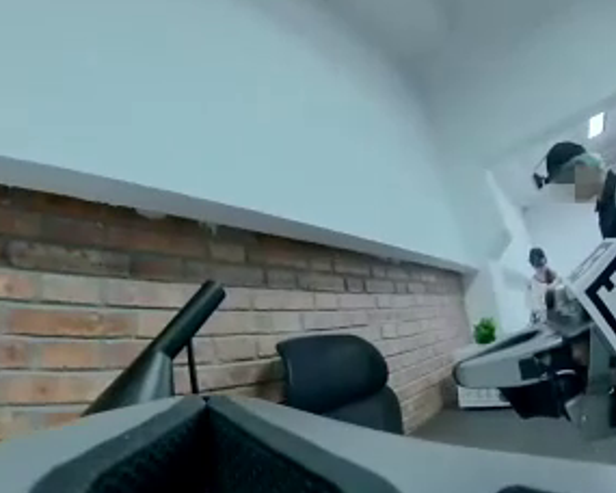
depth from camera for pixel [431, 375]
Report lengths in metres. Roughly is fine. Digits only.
1.46

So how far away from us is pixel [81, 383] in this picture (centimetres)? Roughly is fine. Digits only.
44

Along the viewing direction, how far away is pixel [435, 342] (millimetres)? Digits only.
1587

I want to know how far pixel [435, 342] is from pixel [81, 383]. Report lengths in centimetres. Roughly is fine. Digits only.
153

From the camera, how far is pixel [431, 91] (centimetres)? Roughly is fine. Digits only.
241

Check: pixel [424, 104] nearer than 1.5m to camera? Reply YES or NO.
NO

